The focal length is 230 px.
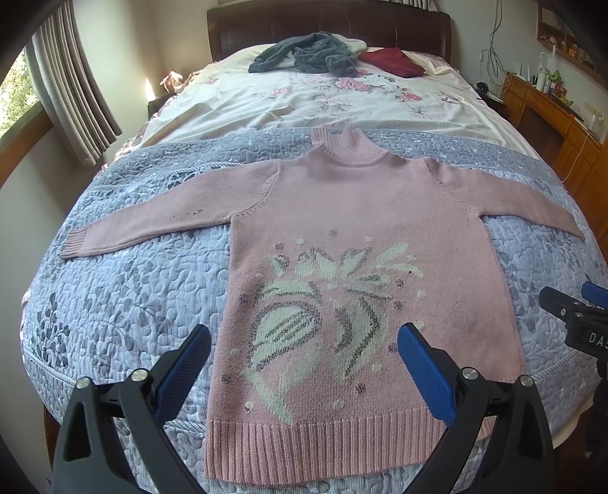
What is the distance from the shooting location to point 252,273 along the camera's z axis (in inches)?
12.02

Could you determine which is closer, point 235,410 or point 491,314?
point 235,410

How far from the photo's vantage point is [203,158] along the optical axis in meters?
0.488

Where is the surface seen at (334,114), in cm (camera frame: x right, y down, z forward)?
(9.4, -43.6, 60.6)

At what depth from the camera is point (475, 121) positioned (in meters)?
0.591

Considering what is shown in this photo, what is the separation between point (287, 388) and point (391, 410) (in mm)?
119

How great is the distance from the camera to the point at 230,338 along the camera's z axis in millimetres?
253

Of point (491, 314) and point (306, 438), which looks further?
point (491, 314)

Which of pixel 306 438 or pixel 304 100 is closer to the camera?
pixel 306 438

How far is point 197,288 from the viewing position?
0.980ft

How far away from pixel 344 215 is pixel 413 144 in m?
0.344

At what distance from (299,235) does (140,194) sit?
398mm

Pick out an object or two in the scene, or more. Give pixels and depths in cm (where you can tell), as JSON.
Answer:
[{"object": "crumpled grey garment", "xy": [304, 57]}, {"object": "pale leaf motif", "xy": [351, 264], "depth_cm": 31.5}]

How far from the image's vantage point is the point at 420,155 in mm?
485

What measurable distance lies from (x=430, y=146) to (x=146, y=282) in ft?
2.282

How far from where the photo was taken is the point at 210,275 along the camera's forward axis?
0.312 m

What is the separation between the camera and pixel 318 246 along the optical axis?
0.339m

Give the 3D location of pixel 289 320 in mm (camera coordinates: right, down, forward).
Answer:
(-17, 72, 267)
